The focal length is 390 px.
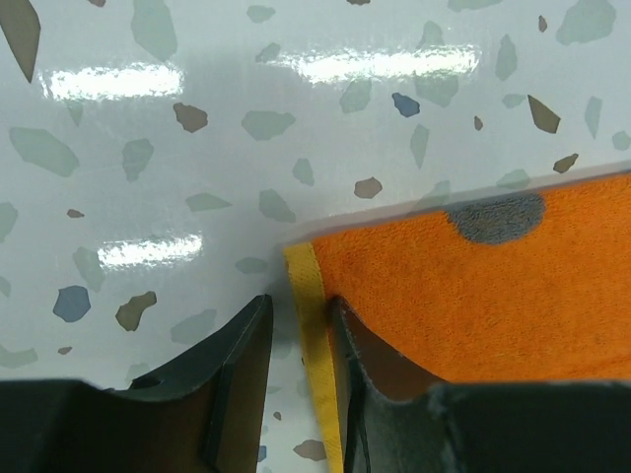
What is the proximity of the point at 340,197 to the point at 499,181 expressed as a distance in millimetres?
63

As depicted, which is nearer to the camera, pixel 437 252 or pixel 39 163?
pixel 39 163

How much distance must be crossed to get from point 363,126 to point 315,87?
0.070 feet

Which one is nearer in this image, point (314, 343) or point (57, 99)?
point (57, 99)

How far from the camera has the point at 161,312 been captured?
0.15 m

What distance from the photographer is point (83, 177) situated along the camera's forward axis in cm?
12.7

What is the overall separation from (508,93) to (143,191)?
0.438ft

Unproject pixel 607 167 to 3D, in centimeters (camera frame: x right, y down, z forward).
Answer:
(11.5, -2.9, 15.3)

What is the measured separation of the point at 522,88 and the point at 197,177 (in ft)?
0.39

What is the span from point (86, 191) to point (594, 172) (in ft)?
0.62

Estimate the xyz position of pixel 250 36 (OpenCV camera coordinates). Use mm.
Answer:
(-22, -64, 120)

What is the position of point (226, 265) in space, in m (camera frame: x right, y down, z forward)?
(-0.036, 0.010, 0.144)

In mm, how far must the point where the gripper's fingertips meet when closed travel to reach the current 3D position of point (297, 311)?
4

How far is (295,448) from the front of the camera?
17.8 centimetres

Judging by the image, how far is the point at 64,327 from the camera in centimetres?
14.3

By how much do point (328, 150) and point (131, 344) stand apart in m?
0.11

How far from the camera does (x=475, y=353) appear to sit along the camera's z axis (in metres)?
0.17

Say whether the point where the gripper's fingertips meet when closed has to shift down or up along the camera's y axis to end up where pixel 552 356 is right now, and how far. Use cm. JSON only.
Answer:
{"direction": "down", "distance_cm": 2.8}

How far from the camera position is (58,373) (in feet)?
0.49

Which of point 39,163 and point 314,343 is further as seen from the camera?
point 314,343

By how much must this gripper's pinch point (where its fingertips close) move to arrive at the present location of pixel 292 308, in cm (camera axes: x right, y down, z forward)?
(-0.4, 0.3, 0.5)

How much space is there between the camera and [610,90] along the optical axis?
0.14 metres

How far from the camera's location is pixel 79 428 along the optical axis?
0.113ft

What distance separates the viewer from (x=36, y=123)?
0.12 m

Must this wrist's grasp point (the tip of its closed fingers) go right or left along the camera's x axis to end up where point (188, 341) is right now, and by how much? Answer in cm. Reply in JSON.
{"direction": "left", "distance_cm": 4.5}
